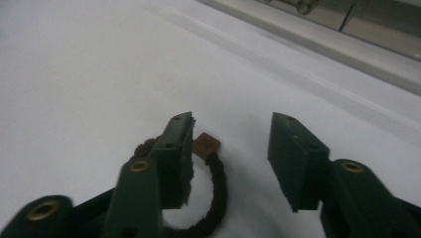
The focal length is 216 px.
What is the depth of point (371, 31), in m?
0.12
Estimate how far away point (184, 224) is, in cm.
11.6
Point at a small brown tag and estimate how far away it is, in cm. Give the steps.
Pixel: (207, 145)
Edges: (198, 155), (212, 136)
Apparent span = √((212 − 198)² + (155 − 136)²) = 24 px
Actual span ≈ 1.5 cm
Depth = focal length × actual span / apparent span = 216 × 1.5 / 24 = 13.5 cm
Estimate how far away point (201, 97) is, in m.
0.16
